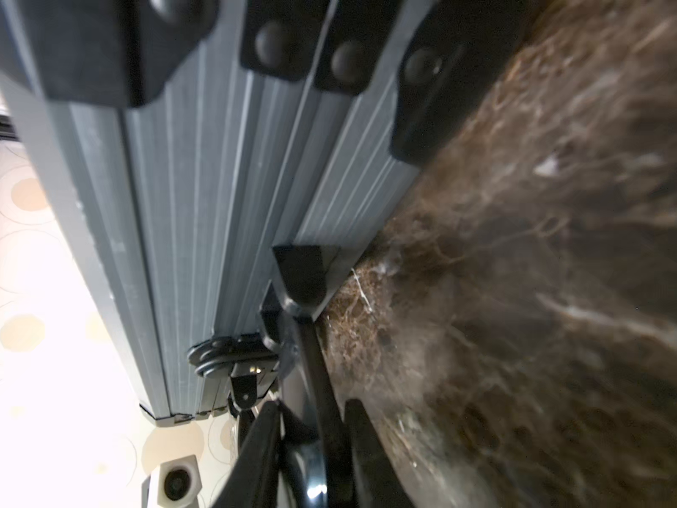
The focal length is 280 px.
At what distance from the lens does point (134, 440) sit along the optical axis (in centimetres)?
48.0

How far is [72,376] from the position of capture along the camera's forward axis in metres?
0.45

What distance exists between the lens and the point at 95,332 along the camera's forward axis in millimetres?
475

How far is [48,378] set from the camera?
17.10 inches

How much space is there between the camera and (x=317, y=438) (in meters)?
0.07

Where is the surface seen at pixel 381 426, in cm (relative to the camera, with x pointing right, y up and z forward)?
(1.6, -6.5, 11.6)

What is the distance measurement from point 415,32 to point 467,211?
0.153 feet

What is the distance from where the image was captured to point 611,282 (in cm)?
5.7

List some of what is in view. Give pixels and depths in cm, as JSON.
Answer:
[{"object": "round latch", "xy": [216, 356], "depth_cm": 11.8}]

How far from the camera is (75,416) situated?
17.52 inches

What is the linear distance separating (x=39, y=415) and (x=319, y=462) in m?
0.64

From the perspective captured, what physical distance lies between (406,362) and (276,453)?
0.175ft

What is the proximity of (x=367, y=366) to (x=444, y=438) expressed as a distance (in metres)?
0.04

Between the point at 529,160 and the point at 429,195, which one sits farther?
the point at 429,195

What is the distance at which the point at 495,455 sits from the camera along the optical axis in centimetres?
7.6

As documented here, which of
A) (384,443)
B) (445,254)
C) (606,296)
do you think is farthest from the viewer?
(384,443)

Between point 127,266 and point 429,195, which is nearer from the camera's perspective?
point 127,266

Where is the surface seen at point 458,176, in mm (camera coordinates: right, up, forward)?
(34, 21, 84)
